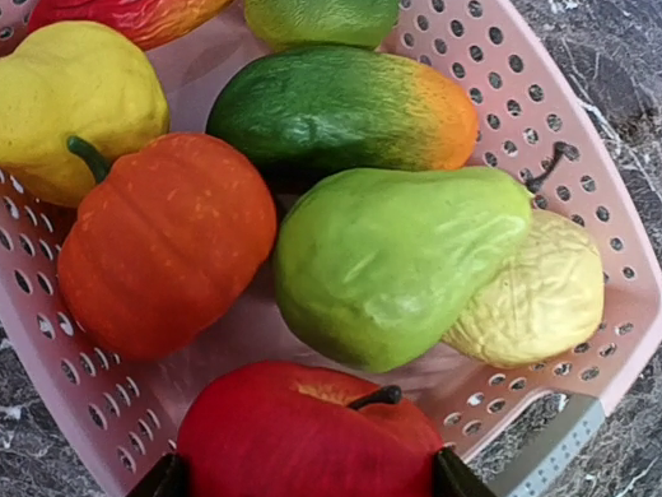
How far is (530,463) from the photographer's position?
0.130m

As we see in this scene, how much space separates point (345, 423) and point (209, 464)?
0.030 meters

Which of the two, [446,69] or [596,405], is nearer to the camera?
[596,405]

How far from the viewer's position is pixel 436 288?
128 mm

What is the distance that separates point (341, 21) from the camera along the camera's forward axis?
0.168 metres

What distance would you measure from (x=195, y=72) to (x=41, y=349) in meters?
0.151

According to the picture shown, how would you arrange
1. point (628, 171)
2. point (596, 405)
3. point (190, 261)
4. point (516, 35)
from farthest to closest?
point (628, 171) → point (516, 35) → point (596, 405) → point (190, 261)

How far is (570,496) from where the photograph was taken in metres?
0.222

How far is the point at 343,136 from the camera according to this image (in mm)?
153

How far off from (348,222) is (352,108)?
5.0 cm

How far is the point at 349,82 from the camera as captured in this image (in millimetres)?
152

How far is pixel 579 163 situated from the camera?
0.540ft

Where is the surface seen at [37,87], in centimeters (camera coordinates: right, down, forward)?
(-8.8, -4.9, 10.5)

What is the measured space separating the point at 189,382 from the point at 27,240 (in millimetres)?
91

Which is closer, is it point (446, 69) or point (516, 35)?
point (516, 35)

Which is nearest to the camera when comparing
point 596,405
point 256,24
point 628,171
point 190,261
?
point 190,261

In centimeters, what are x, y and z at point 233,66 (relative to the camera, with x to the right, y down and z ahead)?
(-4.7, -9.0, 20.0)

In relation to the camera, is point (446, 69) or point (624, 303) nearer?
point (624, 303)

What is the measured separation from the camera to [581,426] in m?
0.132

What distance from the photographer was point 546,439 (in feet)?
0.442

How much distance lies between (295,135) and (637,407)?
11.61 inches

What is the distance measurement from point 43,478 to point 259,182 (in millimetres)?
168

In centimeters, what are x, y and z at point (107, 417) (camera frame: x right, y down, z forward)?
(-6.5, 5.0, 11.0)
